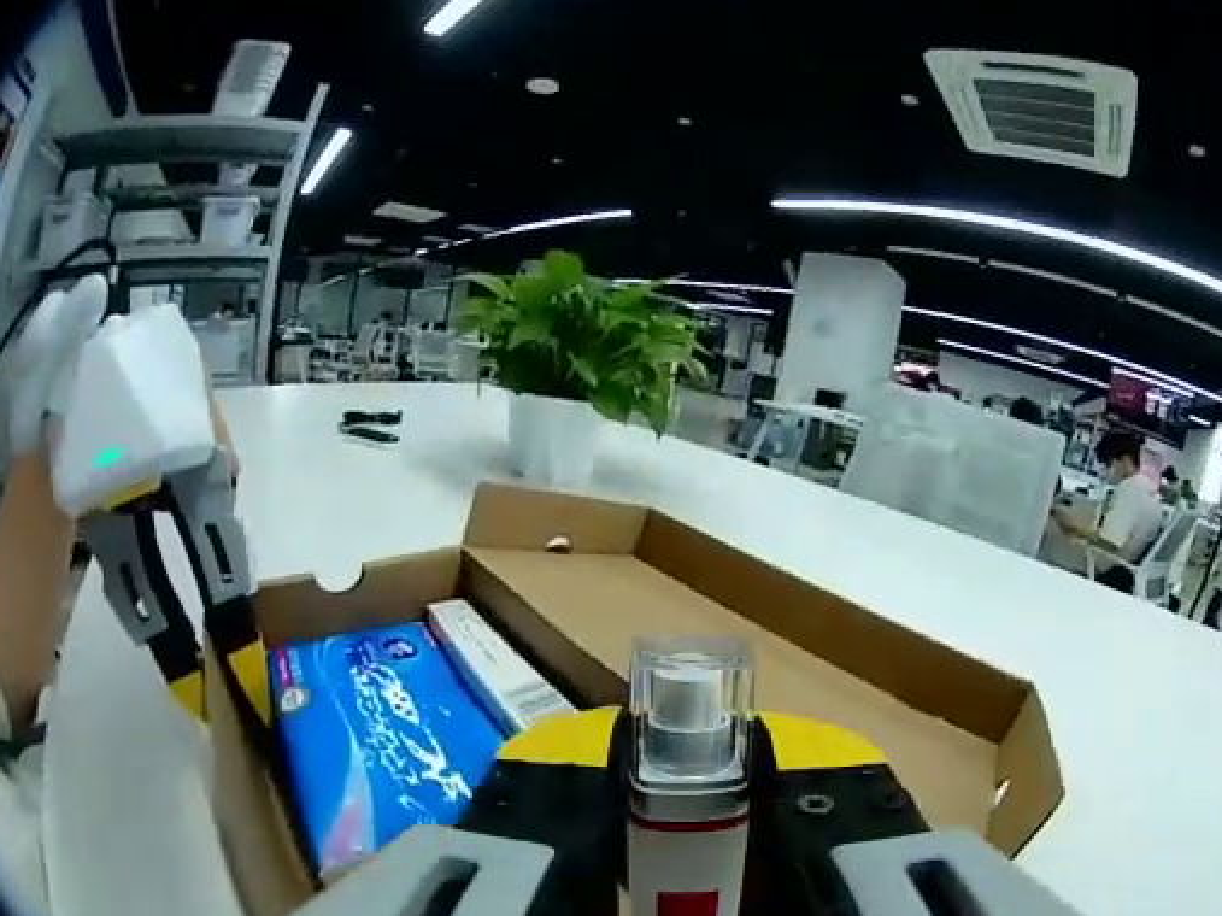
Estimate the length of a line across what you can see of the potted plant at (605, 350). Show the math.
Physical span ≈ 28.2 cm
Opposite edges: (504, 387), (690, 321)
Span in the image = √((690 − 504)² + (387 − 321)²) = 197 px
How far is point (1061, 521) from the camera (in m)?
2.023
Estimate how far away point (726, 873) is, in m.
0.090
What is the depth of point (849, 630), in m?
0.283
